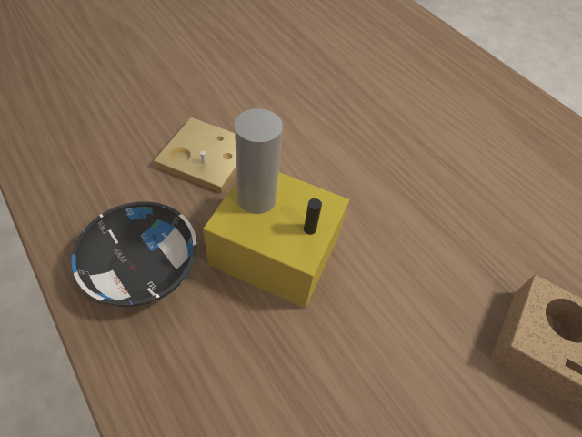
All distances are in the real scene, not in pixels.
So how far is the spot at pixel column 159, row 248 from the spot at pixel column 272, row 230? 93 millimeters
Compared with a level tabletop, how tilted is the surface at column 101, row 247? 39°
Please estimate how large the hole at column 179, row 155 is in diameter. 18 millimeters
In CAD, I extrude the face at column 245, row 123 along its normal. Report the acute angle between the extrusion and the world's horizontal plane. 90°
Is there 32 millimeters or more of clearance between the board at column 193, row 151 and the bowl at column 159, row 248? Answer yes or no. yes
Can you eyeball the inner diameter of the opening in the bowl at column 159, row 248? 77 millimeters
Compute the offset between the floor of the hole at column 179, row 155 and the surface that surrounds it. 4 millimeters
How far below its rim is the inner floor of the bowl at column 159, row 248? 19 millimeters
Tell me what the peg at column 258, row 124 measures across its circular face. 27 millimeters
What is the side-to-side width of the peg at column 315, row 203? 9 millimeters
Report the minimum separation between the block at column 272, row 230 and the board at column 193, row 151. 24 millimeters
